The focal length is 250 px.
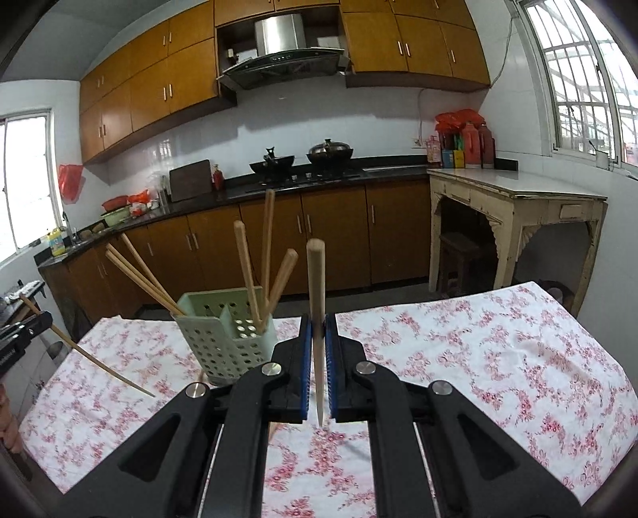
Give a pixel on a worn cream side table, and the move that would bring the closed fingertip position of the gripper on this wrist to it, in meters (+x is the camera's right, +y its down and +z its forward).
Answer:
(514, 207), offset (0.636, -0.203, 0.470)

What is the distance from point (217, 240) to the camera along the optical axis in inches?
59.63

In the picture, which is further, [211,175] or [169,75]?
[211,175]

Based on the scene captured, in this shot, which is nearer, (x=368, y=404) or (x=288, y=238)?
(x=368, y=404)

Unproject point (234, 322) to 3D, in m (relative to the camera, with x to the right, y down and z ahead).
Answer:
(-0.129, 0.098, 0.352)

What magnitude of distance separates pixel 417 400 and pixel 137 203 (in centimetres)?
253.2

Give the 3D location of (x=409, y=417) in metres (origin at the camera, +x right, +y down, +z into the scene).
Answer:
(0.024, 0.042, 0.052)

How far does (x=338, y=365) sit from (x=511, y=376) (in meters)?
0.37

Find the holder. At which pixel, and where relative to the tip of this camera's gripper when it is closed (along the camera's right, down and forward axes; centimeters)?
(223, 335), offset (-12.2, 6.0, 15.6)

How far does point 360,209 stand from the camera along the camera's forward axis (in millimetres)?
1441

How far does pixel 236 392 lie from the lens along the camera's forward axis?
0.06 metres

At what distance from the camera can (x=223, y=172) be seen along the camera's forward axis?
6.177 ft

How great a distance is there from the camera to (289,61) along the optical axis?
1.19m

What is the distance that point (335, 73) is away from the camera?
5.057ft

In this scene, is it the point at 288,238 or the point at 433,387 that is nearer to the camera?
the point at 433,387

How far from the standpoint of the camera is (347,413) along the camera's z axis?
6.3cm

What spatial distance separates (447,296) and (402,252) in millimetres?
419

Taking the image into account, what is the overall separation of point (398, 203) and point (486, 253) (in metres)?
0.61

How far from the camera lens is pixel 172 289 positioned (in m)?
1.68
